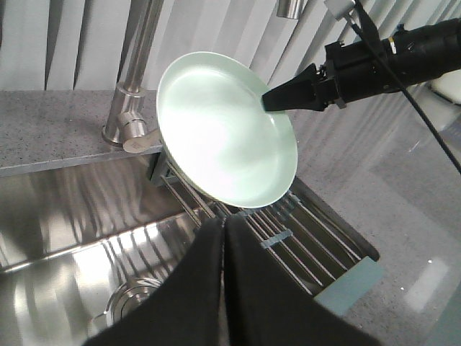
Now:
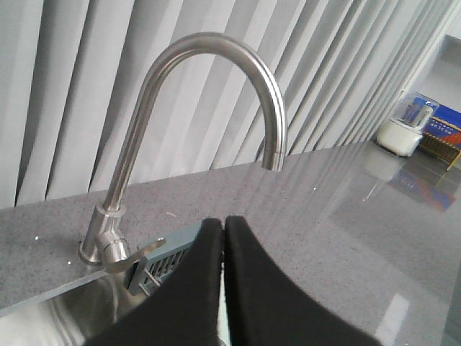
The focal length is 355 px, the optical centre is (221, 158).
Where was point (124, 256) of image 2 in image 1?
[141, 134]
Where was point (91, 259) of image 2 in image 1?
[114, 140]
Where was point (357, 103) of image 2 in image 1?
hidden
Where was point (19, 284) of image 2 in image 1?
[43, 149]
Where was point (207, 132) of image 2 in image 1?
[239, 45]
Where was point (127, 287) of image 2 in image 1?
[150, 178]
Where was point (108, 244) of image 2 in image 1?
[127, 123]
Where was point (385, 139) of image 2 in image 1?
[441, 84]
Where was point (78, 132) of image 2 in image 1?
[103, 18]
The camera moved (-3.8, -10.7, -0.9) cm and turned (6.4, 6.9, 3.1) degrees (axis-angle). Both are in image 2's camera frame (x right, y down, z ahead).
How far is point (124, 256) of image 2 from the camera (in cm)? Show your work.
Match in image 1: (141, 134)
Lens distortion: small
Corrected for the turn = (141, 134) rotated by (-6.4, -6.9, -3.1) degrees = (94, 179)
Shift in y = 179 - 256 = -77 px
Pixels from centre = 179 - 158 = 21 px
Depth = (focal length * move down - pixels from centre * move ahead) / shift = (355 * (-10.7) - 21 * (-0.9)) / (-77) = (-3798.5 - (-18.9)) / (-77) = -3779.6 / (-77) = 49.1 cm
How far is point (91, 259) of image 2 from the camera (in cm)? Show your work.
Match in image 1: (114, 140)
Lens distortion: small
Corrected for the turn = (114, 140) rotated by (-6.4, -6.9, -3.1) degrees = (65, 187)
Shift in y = 187 - 259 = -72 px
Pixels from centre = 187 - 158 = 29 px
Depth = (focal length * move down - pixels from centre * move ahead) / shift = (355 * (-10.7) - 29 * (-0.9)) / (-72) = (-3798.5 - (-26.1)) / (-72) = -3772.4 / (-72) = 52.4 cm
